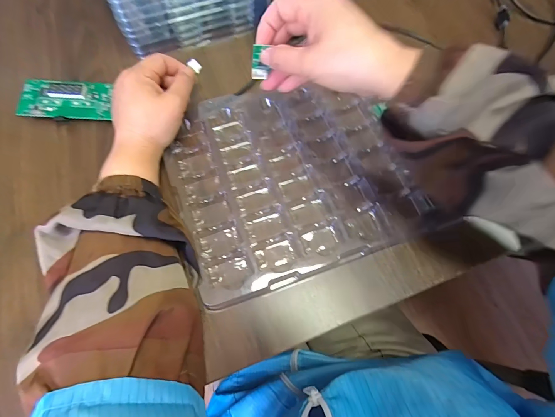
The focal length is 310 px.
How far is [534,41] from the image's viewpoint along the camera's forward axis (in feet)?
1.361

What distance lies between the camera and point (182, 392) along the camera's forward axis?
21.9cm

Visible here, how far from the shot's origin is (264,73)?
277 millimetres

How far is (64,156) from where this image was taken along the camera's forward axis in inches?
12.74

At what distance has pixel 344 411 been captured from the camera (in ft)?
0.742

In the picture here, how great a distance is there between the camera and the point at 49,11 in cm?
39.8

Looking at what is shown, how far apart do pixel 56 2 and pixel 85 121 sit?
0.201 m

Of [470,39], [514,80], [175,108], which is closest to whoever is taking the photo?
[514,80]

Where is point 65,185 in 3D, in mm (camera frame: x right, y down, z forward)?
(-216, -24, 313)

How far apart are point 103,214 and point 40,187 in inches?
5.46

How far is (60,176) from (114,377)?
8.57 inches

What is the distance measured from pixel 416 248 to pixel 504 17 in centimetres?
35.3

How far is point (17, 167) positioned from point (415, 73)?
0.381m

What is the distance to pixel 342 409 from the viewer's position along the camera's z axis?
227 mm

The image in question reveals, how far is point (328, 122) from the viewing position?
0.348 m

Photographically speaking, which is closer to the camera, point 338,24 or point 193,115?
point 338,24

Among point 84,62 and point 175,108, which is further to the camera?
point 84,62

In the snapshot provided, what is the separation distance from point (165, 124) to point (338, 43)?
0.565ft

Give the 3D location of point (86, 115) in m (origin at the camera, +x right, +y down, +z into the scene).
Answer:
(-0.209, -0.102, 0.336)

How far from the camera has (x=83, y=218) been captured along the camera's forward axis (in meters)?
0.226

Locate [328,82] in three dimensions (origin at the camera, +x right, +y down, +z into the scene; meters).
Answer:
(0.039, -0.097, 0.236)

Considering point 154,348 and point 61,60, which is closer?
point 154,348

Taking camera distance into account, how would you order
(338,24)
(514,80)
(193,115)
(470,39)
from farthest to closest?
(470,39)
(193,115)
(338,24)
(514,80)
